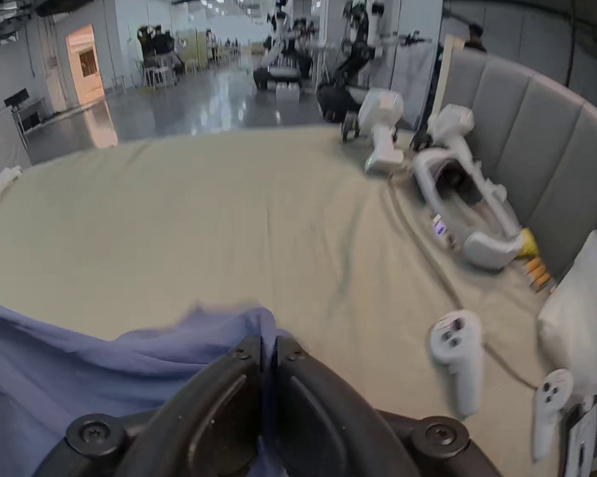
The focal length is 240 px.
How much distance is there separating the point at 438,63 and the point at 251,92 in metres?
2.622

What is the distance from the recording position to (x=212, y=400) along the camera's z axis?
6.1 centimetres

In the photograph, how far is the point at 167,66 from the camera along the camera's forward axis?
149.56 inches

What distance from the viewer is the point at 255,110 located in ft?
7.994

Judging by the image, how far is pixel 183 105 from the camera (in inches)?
108.27

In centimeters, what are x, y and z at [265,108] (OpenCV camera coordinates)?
(-35.5, -150.5, 248.0)

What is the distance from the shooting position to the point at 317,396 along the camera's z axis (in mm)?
66

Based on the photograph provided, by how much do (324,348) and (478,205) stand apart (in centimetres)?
47.7

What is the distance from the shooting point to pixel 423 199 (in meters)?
0.465

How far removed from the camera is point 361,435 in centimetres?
4.8

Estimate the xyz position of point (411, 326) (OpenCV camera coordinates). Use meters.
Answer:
(0.146, 0.111, 0.273)

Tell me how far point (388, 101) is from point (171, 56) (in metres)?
6.049

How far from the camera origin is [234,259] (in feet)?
1.064

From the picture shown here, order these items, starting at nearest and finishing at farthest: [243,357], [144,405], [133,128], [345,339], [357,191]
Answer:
1. [243,357]
2. [144,405]
3. [345,339]
4. [357,191]
5. [133,128]

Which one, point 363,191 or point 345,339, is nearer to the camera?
point 345,339

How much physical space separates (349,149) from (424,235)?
1.091 ft

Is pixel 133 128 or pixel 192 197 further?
pixel 133 128

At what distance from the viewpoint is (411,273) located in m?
0.331

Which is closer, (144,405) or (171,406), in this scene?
(171,406)

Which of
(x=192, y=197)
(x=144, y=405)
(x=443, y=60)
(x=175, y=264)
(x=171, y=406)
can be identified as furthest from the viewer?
(x=443, y=60)

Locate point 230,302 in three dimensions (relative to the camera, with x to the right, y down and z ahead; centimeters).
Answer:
(-8.3, 7.9, 27.8)

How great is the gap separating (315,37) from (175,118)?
90.41 inches

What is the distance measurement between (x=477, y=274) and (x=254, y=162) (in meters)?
0.506
